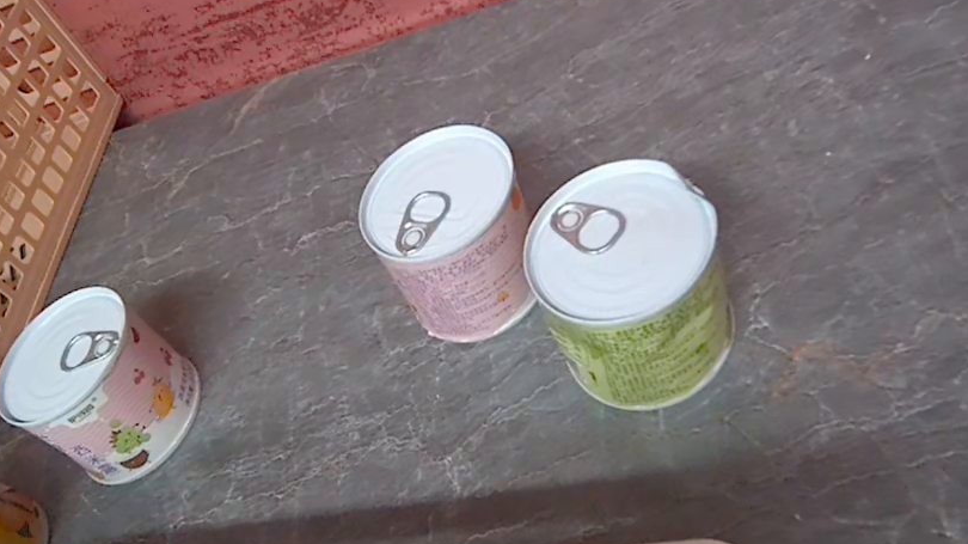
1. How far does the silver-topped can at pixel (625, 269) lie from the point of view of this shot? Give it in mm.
305 millimeters
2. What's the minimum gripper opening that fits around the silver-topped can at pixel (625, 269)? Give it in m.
0.068 meters
